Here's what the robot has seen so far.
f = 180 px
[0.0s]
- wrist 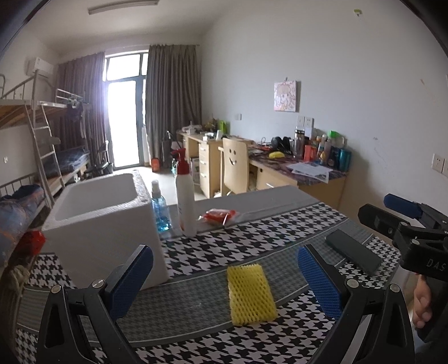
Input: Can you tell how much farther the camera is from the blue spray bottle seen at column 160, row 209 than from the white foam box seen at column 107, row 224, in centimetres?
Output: ~20.2 centimetres
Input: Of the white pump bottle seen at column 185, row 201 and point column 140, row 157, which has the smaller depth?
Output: the white pump bottle seen at column 185, row 201
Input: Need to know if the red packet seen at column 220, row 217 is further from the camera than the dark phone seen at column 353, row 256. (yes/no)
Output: yes
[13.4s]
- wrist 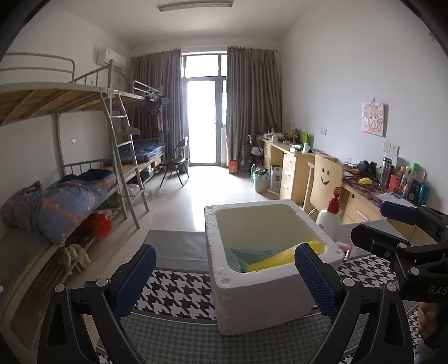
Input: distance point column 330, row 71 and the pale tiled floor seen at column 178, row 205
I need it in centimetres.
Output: ~265.4 centimetres
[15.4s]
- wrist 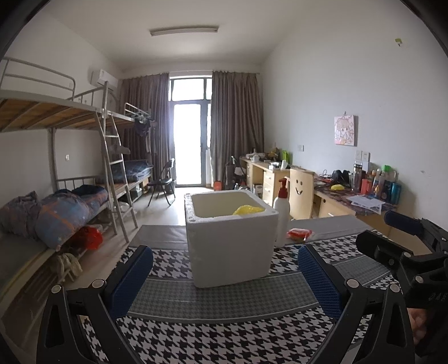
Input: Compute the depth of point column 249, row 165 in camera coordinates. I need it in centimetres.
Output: ~304.4 centimetres
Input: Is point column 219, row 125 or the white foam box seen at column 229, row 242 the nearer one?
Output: the white foam box seen at column 229, row 242
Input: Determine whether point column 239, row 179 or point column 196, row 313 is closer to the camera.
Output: point column 196, row 313
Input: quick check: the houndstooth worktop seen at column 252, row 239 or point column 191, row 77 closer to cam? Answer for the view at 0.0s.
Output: the houndstooth worktop seen at column 252, row 239
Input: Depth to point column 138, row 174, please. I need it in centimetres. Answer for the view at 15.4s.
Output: ~291.6 centimetres
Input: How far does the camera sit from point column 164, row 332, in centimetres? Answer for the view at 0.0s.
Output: ~17.0 centimetres
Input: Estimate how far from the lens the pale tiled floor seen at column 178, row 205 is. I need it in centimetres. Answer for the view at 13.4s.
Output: ~223.7 centimetres
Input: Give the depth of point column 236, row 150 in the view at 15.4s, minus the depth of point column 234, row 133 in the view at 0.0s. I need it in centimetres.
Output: 145.0 centimetres
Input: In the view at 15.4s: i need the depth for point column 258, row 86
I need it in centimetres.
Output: ~365.9 centimetres
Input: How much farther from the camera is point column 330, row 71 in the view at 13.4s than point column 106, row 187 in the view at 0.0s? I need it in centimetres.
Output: 127.6 centimetres
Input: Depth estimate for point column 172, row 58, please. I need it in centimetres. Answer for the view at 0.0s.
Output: ~296.8 centimetres
